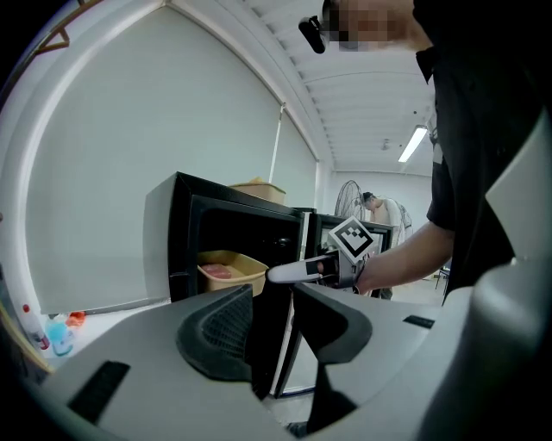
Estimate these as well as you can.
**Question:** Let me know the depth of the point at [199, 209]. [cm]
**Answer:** Approximately 13.5 cm

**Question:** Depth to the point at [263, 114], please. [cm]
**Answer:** Approximately 113.3 cm

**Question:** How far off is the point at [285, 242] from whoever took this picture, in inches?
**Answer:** Approximately 15.7 in

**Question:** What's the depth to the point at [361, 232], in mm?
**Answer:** Approximately 198 mm

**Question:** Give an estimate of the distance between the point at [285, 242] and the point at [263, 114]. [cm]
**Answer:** Approximately 140.2 cm

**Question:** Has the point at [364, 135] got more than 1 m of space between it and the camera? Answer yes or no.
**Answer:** Yes

